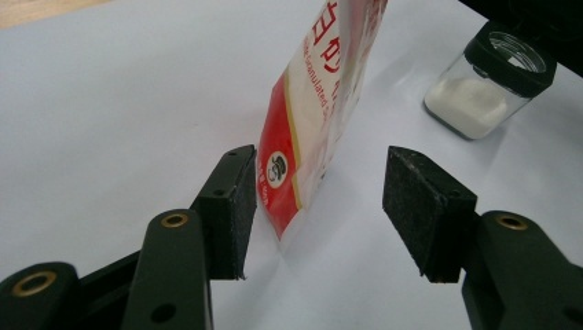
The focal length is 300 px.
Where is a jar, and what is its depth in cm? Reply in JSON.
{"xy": [501, 73], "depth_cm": 24.9}
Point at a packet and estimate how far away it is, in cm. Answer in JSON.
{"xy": [316, 88], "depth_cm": 12.0}
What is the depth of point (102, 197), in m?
0.184
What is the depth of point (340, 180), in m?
0.237
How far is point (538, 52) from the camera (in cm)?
27.6
